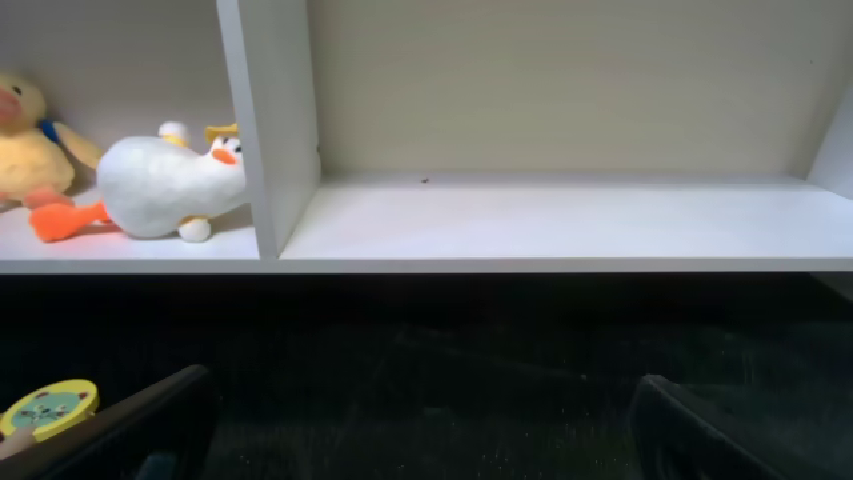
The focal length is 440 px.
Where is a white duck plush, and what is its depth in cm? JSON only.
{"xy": [167, 184], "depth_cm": 31.3}
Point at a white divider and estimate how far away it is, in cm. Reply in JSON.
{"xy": [273, 134], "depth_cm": 31.6}
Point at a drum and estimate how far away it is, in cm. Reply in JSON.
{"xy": [49, 406], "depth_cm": 28.2}
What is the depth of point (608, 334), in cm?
38.1
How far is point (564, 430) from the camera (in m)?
0.290
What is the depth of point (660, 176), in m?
0.482
